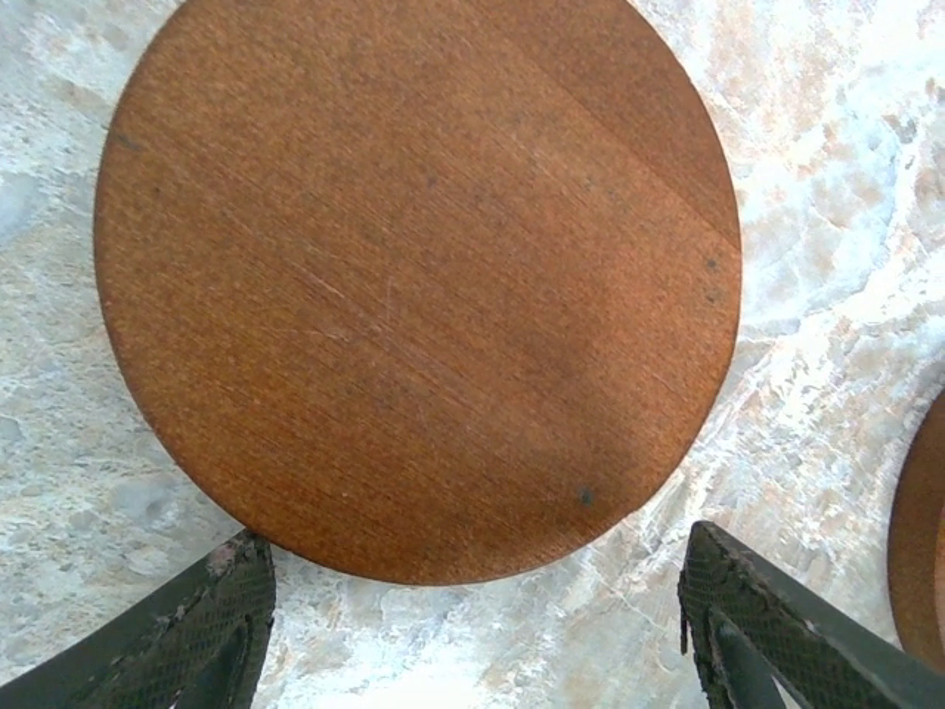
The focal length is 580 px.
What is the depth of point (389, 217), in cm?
9.0
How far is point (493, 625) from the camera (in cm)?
11.2
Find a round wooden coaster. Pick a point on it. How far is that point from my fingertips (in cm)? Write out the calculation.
Where the fingertips would meet: pixel (478, 556), depth ≈ 9.6 cm
Round wooden coaster: pixel (421, 282), depth ≈ 9.2 cm
Ahead = object depth - fingertip depth = 9.2 - 9.6 = -0.4 cm
Right of the fingertips ≈ -0.9 cm
Down from the fingertips ≈ -4.5 cm
Straight-line distance = √(ahead² + right² + down²) = √((-0.4)² + (-0.9)² + (-4.5)²) = 4.6 cm
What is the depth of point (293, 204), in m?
0.086
